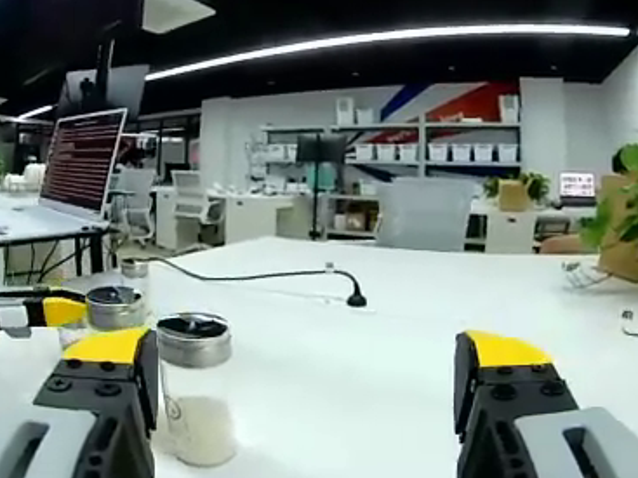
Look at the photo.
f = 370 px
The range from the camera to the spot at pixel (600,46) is 3.19 meters.
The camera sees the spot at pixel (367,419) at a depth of 0.33 meters.
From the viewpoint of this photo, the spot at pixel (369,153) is 5.32 meters away.
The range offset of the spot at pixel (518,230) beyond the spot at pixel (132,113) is 0.93 meters.
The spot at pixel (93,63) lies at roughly 1.93 meters from the camera.
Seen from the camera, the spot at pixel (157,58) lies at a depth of 4.21 meters.
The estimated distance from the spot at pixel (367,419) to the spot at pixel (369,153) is 5.25 meters.
